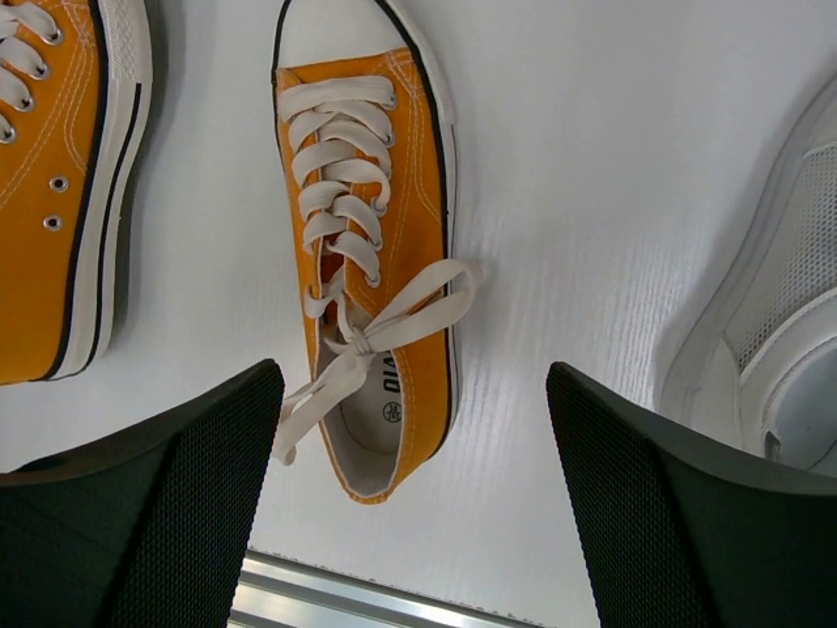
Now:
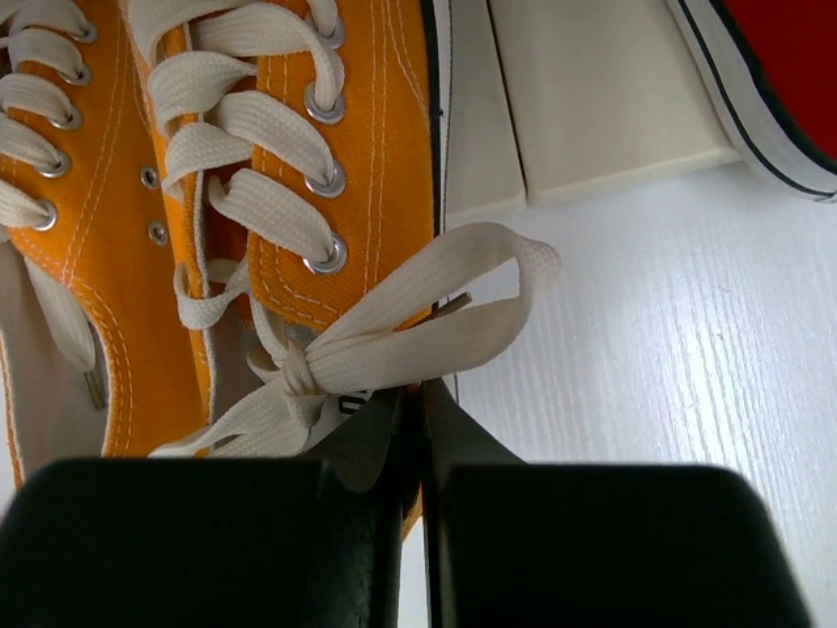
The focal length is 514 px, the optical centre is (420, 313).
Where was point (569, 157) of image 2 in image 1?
out of view
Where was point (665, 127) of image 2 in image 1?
out of view
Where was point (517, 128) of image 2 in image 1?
out of view
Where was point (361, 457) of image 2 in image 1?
on the gripper
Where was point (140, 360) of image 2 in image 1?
out of view
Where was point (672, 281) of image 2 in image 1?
out of view
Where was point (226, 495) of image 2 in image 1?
on the gripper
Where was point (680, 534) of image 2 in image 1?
on the gripper
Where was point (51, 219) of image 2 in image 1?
out of view
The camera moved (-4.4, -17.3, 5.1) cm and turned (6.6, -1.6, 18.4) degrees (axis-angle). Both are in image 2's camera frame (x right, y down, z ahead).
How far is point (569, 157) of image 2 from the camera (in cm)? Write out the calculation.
In image 1: out of view, so can't triangulate
Depth by eye ≈ 18.8 cm
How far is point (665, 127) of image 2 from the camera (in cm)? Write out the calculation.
In image 1: out of view, so can't triangulate
Depth by eye ≈ 18.1 cm
